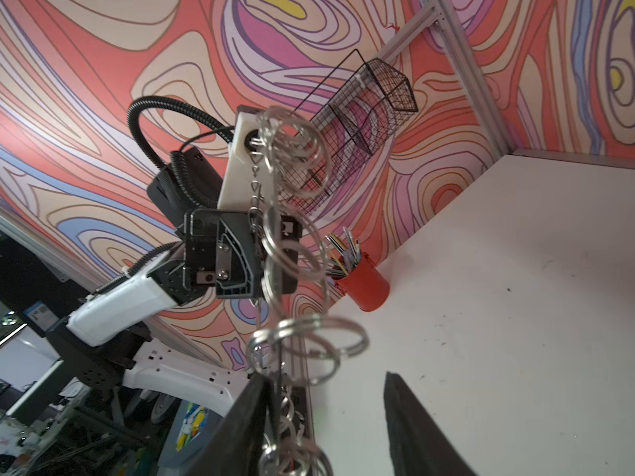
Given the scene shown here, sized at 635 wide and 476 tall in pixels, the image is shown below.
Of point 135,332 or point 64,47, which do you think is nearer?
point 135,332

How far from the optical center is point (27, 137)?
1.904 ft

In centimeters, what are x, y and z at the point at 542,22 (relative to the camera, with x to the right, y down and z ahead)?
(39.3, -35.0, 45.3)

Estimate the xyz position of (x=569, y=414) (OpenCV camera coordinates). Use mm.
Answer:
(287, 187, 296)

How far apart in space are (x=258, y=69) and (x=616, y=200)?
0.694 meters

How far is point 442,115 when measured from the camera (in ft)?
2.224

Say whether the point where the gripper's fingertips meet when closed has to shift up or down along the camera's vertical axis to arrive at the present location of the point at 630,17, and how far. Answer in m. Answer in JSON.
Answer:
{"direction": "up", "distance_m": 0.333}

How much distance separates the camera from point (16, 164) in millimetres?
594

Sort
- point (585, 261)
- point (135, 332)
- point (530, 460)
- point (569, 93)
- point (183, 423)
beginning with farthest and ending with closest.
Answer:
point (183, 423), point (569, 93), point (135, 332), point (585, 261), point (530, 460)

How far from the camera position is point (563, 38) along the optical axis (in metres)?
0.440

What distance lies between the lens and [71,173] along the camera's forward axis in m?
0.612

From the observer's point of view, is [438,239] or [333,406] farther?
[438,239]

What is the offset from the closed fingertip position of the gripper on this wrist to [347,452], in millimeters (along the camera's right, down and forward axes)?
(48, 284, 349)

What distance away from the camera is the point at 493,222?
557mm

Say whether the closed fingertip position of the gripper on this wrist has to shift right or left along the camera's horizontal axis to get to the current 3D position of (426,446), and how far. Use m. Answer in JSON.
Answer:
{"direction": "right", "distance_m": 0.022}

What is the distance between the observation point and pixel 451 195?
755 millimetres

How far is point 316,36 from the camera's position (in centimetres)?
58.2

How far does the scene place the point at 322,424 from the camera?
0.518m

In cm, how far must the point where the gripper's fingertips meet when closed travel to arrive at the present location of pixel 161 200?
26.8

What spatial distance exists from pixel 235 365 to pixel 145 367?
1.493ft

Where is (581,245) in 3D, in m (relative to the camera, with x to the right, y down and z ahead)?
(0.413, 0.011, 0.404)

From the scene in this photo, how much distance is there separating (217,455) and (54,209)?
82.4 cm

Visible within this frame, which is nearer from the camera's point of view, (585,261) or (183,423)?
(585,261)

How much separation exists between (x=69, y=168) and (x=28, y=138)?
0.084m

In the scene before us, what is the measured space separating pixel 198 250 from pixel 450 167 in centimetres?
70.6

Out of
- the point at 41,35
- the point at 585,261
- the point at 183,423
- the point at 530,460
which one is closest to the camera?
the point at 530,460

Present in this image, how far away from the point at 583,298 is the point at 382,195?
458 millimetres
